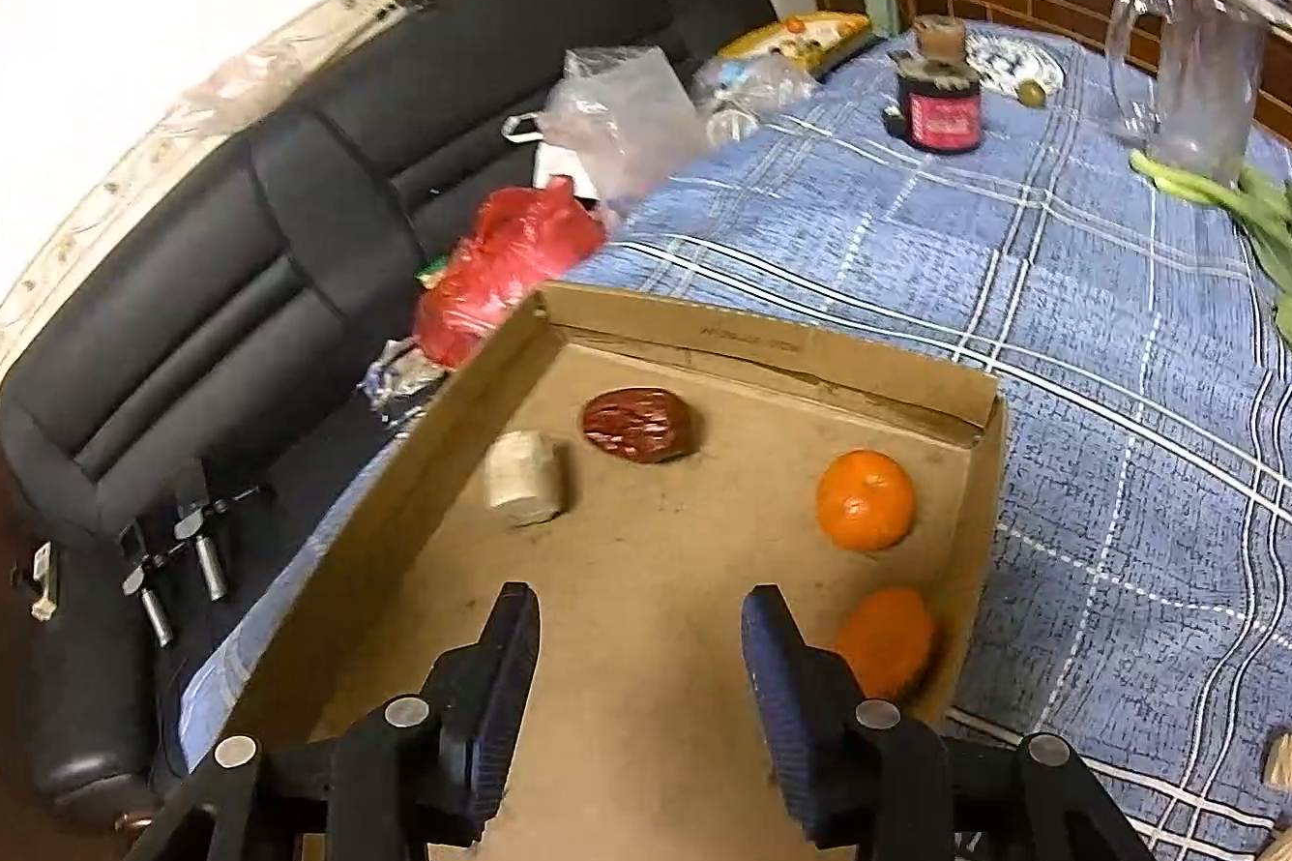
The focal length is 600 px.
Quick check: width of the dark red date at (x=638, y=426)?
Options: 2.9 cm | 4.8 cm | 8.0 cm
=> 2.9 cm
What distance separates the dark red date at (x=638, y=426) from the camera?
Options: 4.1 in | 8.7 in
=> 8.7 in
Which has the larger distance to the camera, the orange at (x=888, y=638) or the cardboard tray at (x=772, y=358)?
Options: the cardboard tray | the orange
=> the cardboard tray
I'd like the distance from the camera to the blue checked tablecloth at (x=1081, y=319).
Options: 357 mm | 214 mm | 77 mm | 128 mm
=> 214 mm
